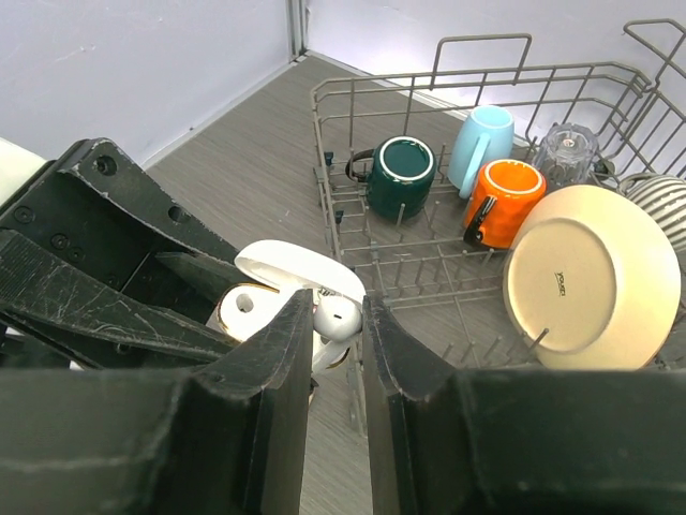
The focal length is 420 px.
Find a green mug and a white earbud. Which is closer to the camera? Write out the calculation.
Green mug: pixel (399, 181), depth ≈ 52.3 cm
White earbud: pixel (337, 315), depth ≈ 14.0 cm
Depths: 14.0 < 52.3
Closer: white earbud
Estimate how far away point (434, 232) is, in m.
0.585
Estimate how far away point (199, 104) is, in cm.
79.6
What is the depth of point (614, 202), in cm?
38.0
